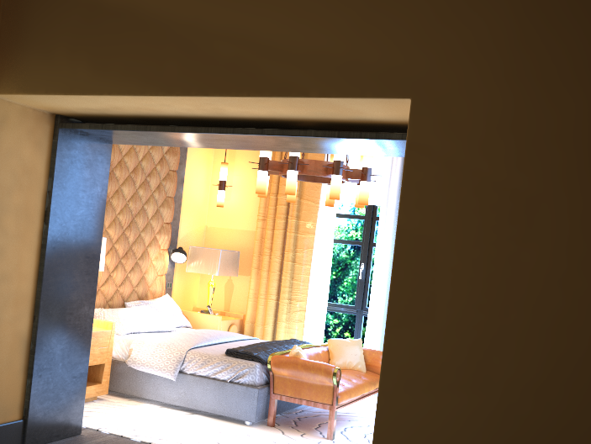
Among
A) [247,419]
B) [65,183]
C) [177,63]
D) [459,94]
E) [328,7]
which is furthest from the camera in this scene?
[247,419]

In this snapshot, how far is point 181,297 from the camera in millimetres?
8772

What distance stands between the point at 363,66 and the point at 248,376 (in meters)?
3.39

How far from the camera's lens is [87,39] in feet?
13.4

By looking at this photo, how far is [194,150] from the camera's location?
8793mm

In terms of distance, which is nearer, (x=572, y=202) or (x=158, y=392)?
(x=572, y=202)

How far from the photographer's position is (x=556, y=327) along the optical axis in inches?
120

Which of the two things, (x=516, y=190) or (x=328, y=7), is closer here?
(x=516, y=190)

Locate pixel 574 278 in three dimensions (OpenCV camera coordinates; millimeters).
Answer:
(1108, 228, 3030)

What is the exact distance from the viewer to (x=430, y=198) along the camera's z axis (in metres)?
3.27

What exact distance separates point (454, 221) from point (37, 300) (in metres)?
2.85

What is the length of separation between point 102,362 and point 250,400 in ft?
4.43

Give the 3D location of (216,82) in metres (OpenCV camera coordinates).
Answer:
(-0.39, -0.69, 3.73)

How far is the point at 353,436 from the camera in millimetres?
6190

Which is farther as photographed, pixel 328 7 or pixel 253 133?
pixel 253 133

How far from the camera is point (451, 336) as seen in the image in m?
3.19

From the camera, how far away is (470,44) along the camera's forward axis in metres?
3.27

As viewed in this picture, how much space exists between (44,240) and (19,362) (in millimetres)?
802

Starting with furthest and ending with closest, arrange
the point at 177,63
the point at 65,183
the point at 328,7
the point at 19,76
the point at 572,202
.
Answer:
the point at 65,183 → the point at 19,76 → the point at 177,63 → the point at 328,7 → the point at 572,202

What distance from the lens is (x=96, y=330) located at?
20.4 feet

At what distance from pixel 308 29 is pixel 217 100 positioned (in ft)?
1.95

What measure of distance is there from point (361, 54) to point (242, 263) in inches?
225

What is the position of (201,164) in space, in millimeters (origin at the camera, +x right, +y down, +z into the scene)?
(-1135, -692, 8964)
